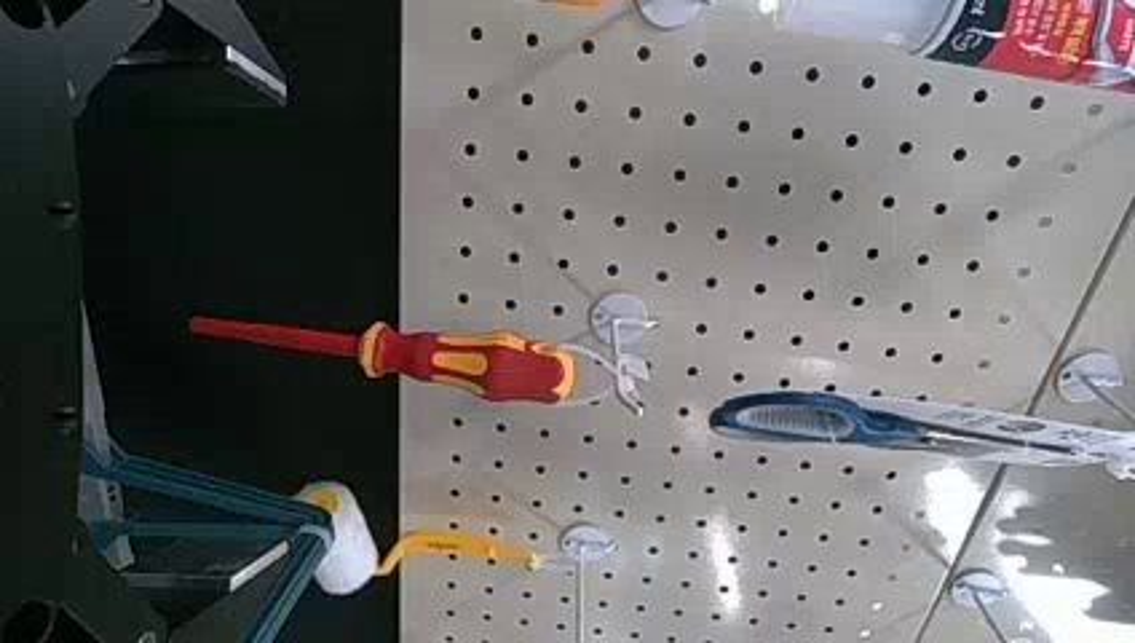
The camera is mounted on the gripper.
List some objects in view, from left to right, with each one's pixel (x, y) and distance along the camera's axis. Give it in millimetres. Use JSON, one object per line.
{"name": "yellow hook tool", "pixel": [416, 542], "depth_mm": 395}
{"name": "red and yellow screwdriver", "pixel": [491, 365], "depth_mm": 271}
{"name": "metal pegboard hook", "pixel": [584, 542], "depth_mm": 412}
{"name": "metal pegboard hook", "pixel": [619, 320], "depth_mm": 346}
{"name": "blue handled tool", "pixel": [799, 416], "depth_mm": 259}
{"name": "metal pegboard hook", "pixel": [978, 590], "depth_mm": 412}
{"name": "metal pegboard hook", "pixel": [1090, 376], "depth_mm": 345}

